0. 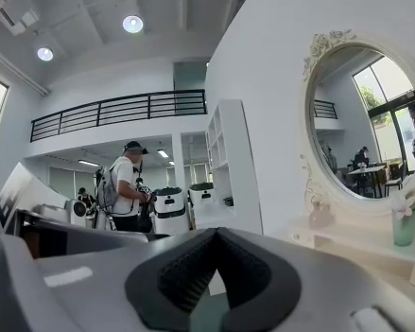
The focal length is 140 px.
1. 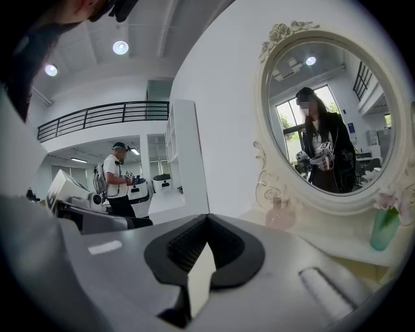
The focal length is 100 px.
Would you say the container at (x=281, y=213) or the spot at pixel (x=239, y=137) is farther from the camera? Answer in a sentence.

The spot at pixel (x=239, y=137) is farther.

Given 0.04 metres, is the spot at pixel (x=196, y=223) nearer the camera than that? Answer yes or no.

No

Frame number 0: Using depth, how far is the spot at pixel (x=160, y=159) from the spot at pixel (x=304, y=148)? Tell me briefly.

Around 5.30 metres.

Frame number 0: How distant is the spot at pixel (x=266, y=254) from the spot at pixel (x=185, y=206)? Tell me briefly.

Around 2.79 metres.

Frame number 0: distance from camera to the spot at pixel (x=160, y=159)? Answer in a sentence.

It's roughly 5.36 metres from the lens.

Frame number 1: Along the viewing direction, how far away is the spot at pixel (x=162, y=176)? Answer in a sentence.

The spot at pixel (x=162, y=176) sits about 2.09 metres away.

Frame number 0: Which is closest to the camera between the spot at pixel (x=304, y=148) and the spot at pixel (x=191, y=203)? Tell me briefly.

Closer: the spot at pixel (x=304, y=148)

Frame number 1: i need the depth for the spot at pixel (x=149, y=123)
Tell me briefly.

2.69 metres from the camera.

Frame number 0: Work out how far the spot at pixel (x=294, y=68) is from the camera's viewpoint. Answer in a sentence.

The depth is 0.55 metres.

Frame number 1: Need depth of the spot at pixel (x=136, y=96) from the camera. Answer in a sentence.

The spot at pixel (x=136, y=96) sits about 2.78 metres away.

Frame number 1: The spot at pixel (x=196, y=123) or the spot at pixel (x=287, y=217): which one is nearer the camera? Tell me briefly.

Closer: the spot at pixel (x=287, y=217)

